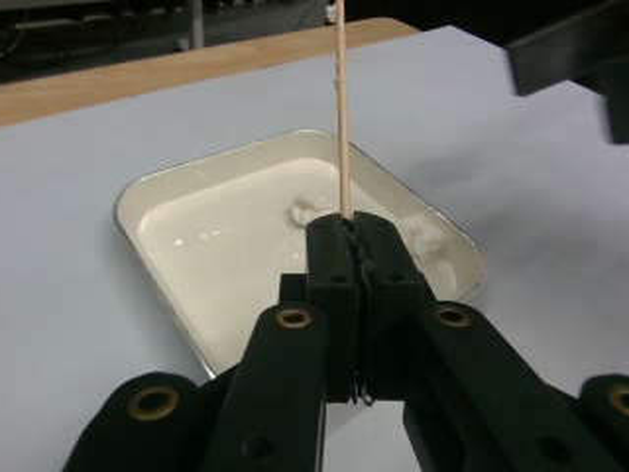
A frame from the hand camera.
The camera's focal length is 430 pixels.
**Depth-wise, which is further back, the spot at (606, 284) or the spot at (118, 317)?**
the spot at (606, 284)

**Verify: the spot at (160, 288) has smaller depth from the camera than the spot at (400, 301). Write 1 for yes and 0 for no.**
0

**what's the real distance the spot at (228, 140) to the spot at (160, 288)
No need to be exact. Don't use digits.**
fourteen centimetres

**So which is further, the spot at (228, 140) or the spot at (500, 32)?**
the spot at (500, 32)

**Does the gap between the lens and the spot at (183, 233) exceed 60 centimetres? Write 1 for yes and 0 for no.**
0

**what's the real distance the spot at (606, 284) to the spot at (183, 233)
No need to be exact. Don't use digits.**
twenty-four centimetres

